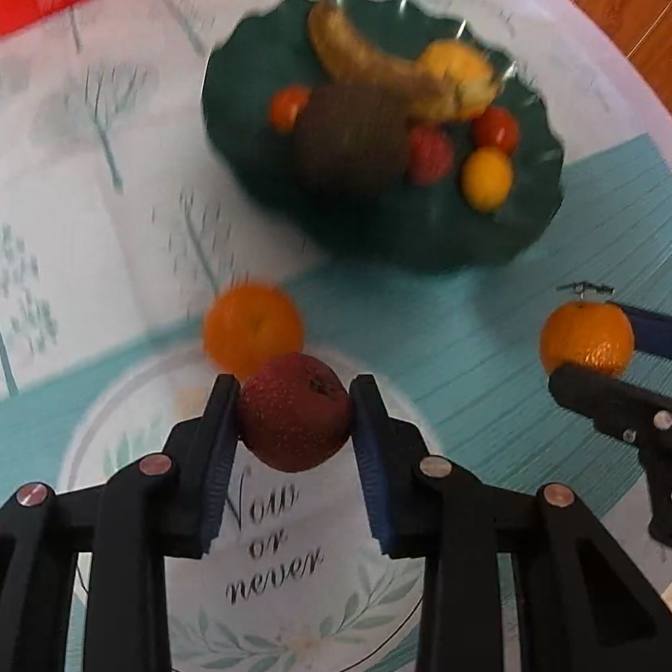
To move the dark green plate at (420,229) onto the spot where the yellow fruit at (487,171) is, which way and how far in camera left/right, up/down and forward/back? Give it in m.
right 0.042, then up 0.035, then back 0.006
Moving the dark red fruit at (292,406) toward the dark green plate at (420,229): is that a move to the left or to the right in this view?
right
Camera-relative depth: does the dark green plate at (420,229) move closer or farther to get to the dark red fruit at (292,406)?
closer
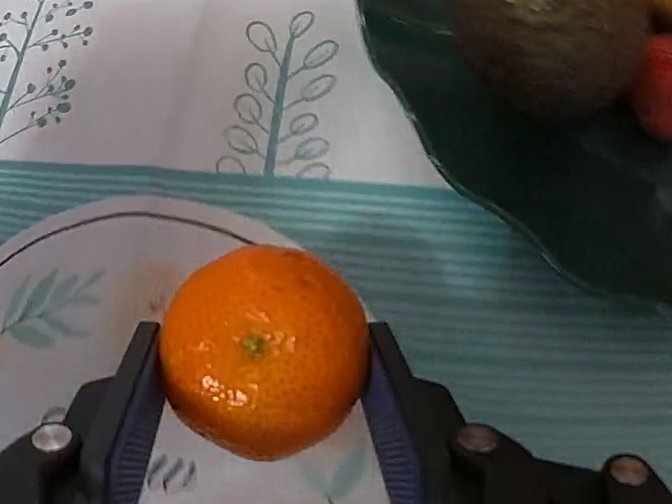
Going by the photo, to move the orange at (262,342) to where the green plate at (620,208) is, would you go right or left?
right
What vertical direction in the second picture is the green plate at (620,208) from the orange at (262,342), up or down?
up
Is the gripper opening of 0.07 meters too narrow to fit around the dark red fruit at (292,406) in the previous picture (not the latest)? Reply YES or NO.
NO
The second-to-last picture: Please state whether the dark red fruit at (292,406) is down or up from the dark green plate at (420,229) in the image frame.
down
